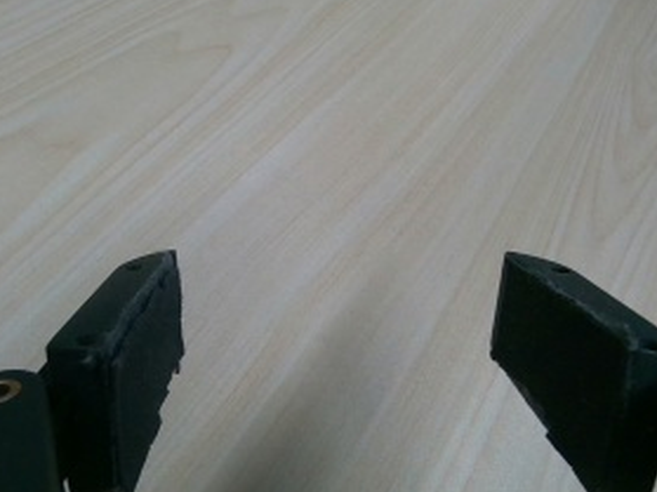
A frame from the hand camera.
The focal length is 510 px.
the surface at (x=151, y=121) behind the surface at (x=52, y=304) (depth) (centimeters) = 4.5
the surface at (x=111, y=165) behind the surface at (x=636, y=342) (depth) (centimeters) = 9.9
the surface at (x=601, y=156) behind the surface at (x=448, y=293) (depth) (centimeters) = 5.9
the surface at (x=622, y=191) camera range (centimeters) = 22.1
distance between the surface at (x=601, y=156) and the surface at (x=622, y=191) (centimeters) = 2.0
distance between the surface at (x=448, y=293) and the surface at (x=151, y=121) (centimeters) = 12.2
